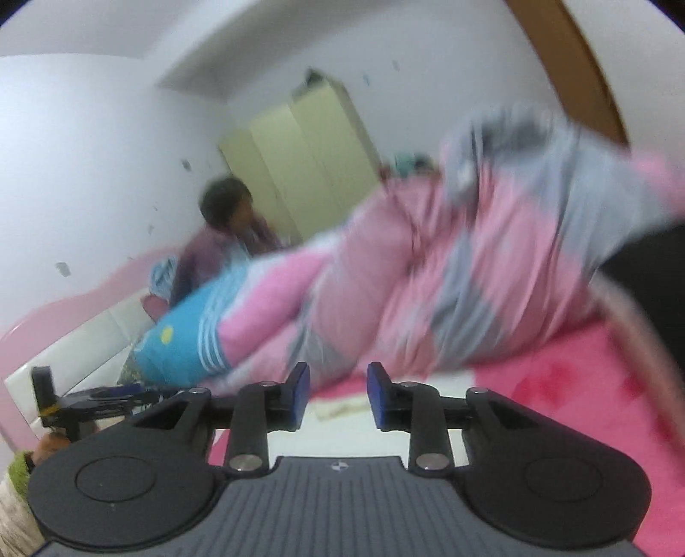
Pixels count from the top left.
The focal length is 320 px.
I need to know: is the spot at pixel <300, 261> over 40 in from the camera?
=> No.
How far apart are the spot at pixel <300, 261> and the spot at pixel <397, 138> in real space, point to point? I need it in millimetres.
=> Approx. 1868 mm.
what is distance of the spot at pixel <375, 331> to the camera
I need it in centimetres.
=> Approx. 64.2 cm.
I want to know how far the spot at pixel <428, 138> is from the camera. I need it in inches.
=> Approx. 84.2 in.
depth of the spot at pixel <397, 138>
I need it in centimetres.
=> Approx. 220.3 cm.
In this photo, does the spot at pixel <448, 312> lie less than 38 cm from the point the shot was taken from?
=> No.
